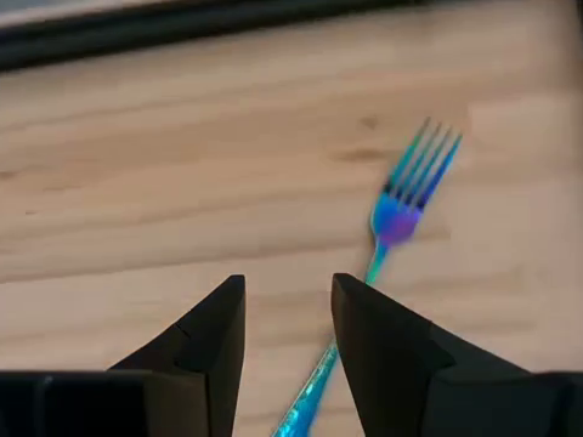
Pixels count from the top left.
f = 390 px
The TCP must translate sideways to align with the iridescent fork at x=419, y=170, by 8 centimeters to the right.
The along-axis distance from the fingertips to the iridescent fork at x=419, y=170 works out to 12 centimeters.
